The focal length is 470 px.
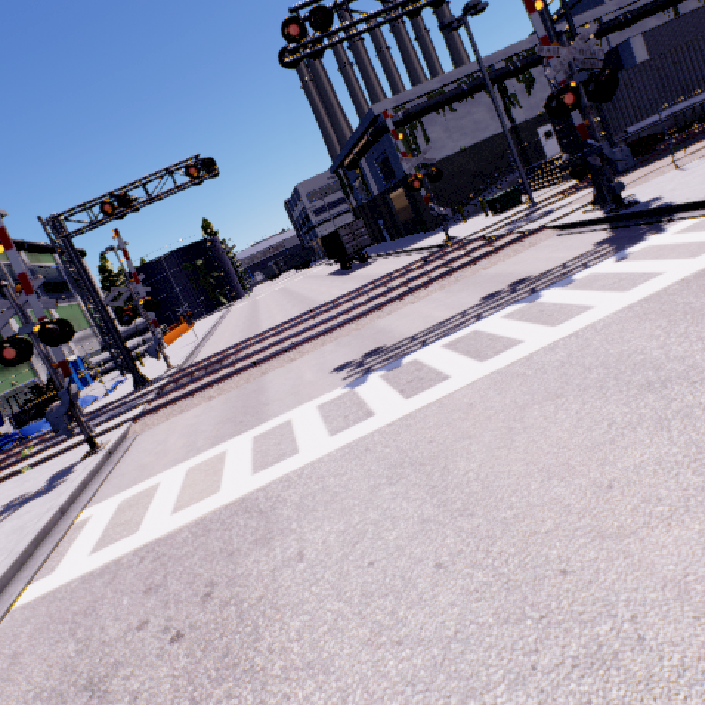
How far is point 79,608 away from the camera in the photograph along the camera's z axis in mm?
5974

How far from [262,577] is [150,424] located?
1053cm

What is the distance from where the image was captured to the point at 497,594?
3735 millimetres

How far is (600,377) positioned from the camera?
6091mm

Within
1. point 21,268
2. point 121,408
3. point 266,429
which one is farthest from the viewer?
point 121,408

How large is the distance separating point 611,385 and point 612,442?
122 cm

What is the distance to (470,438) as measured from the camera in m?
5.99

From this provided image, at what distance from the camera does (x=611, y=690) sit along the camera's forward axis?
2864 mm

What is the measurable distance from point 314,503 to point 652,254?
8.35m

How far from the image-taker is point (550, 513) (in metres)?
4.29

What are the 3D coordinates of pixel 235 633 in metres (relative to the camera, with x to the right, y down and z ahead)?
(-1.08, 2.55, 4.44)

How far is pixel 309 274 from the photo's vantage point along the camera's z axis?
2502 inches

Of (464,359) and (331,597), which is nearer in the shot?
(331,597)

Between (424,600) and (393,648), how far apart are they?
1.46ft

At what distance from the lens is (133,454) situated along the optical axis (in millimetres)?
12035

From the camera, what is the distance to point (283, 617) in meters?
4.40

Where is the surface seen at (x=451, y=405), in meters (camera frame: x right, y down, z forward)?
(1.41, 0.74, 7.06)

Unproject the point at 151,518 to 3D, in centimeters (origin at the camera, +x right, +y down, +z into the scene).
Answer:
(-331, 268, 771)

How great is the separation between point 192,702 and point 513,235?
58.7 ft

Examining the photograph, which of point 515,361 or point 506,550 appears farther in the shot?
point 515,361

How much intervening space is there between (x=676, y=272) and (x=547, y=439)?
5.06 m

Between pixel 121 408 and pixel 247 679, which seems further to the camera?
pixel 121 408

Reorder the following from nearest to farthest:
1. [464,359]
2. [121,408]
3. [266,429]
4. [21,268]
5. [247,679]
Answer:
[247,679], [464,359], [266,429], [21,268], [121,408]
